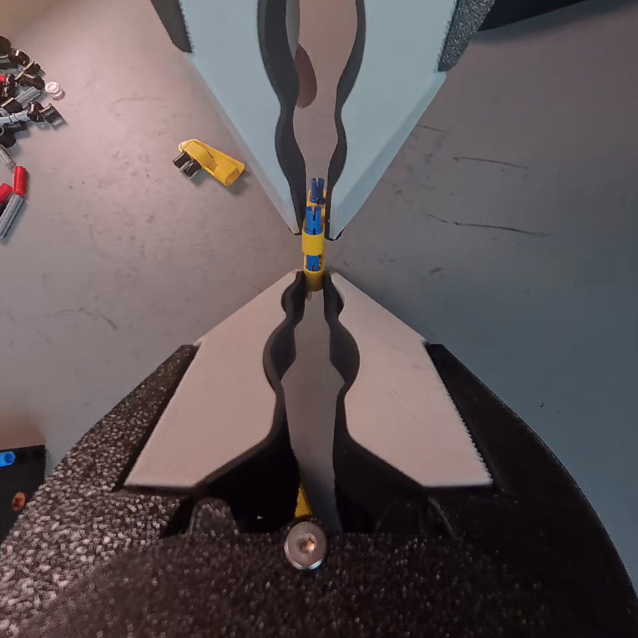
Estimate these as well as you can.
Which is at a greater distance from the camera, point x=596, y=296 or point x=440, y=69?

Point x=596, y=296

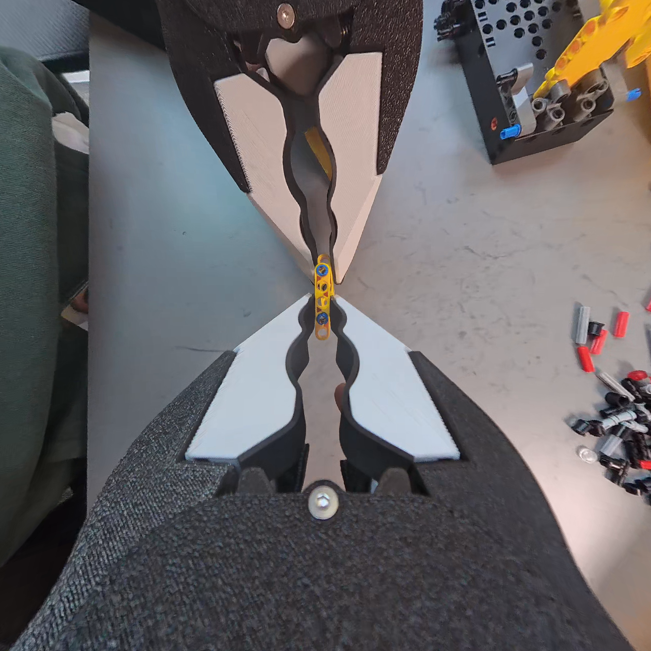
Which is at a greater distance from the camera, point x=590, y=547 or point x=13, y=170?

Point x=590, y=547

